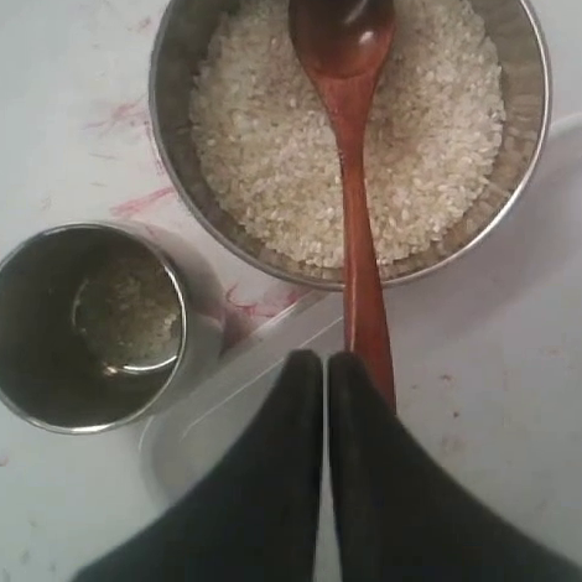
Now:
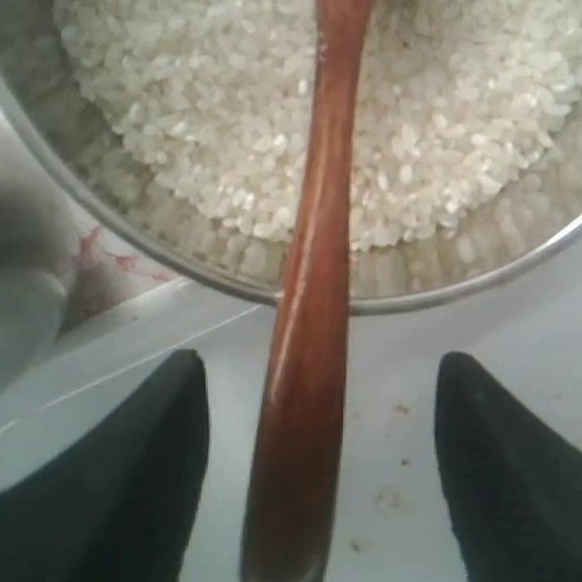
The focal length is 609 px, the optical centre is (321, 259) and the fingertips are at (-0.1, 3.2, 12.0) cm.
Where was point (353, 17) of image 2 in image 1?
[355, 137]
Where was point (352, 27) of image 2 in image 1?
[355, 141]
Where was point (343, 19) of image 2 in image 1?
[350, 139]
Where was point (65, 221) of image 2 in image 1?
[216, 284]
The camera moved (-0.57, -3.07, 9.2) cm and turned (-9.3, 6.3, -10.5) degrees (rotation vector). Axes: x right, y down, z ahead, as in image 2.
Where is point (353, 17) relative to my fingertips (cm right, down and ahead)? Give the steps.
Match in image 1: (355, 137)
Lens distortion: small
Without the rotation = (355, 137) rotated by (9.3, -6.3, 10.5) degrees = (320, 33)
Disparity in x = 320 − 353 = -33 px
Pixels from centre = 320 − 321 = -1 px
Depth = (focal length × move right − pixels from centre × move ahead) / disparity = (609 × (-0.57) − (-1) × 9.2) / (-33) = (-347.13 − (-9.2)) / (-33) = -337.93 / (-33) = 10.2 cm
Right of the camera = (x − centre x) × depth / focal length = (353 − 321) × 10.2 / 609 = 0.5 cm
Down from the camera = (y − centre y) × depth / focal length = (17 − 259) × 10.2 / 609 = -4.1 cm
From the fingertips = (right, down, depth) − fingertips = (0.5, -4.1, 10.2) − (-0.1, 3.2, 12.0) = (0.6, -7.3, -1.8) cm
Between the fingers? no
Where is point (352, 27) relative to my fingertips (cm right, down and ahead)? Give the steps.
Match in image 1: (355, 141)
Lens distortion: small
Without the rotation = (355, 141) rotated by (9.3, -6.3, 10.5) degrees = (319, 37)
Disparity in x = 319 − 352 = -33 px
Pixels from centre = 319 − 321 = -2 px
Depth = (focal length × move right − pixels from centre × move ahead) / disparity = (609 × (-0.57) − (-2) × 9.2) / (-33) = (-347.13 − (-18.4)) / (-33) = -328.73 / (-33) = 10.0 cm
Right of the camera = (x − centre x) × depth / focal length = (352 − 321) × 10.0 / 609 = 0.5 cm
Down from the camera = (y − centre y) × depth / focal length = (27 − 259) × 10.0 / 609 = -3.8 cm
From the fingertips = (right, down, depth) − fingertips = (0.5, -3.8, 10.0) − (-0.1, 3.2, 12.0) = (0.6, -7.0, -2.0) cm
Between the fingers? no
